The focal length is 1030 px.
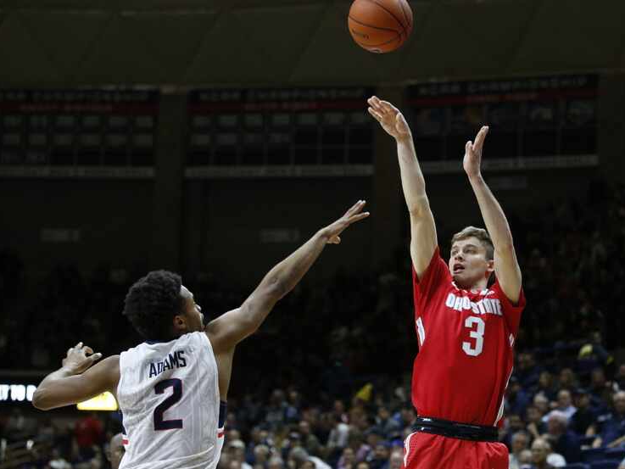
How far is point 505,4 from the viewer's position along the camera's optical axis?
2126cm

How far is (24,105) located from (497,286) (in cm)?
2047

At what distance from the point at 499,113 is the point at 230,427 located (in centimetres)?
934

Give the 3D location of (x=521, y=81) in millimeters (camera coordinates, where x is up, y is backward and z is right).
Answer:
(3244, -21775, 4433)

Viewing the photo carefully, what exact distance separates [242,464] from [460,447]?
8526 millimetres

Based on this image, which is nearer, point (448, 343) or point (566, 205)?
point (448, 343)

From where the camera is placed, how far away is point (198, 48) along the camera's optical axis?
23.1 meters

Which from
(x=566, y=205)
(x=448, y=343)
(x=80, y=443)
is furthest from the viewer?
(x=566, y=205)

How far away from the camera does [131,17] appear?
2296 centimetres

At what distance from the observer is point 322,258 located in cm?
2483

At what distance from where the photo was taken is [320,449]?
14148 mm

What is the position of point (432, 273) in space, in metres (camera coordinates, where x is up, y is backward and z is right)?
(-0.19, -5.05, 0.59)

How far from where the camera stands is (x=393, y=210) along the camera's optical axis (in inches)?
934

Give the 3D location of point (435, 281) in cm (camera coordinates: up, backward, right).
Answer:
(-23, -504, 60)

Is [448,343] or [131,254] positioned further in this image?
[131,254]

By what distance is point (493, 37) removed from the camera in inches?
851

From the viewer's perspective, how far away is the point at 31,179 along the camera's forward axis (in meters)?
25.5

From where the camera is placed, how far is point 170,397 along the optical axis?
13.4ft

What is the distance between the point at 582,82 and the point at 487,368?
58.3 feet

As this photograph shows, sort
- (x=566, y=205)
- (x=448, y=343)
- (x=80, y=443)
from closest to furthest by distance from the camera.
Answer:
(x=448, y=343) → (x=80, y=443) → (x=566, y=205)

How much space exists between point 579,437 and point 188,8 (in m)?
14.6

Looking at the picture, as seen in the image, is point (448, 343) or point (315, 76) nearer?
point (448, 343)

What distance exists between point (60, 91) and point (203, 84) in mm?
3293
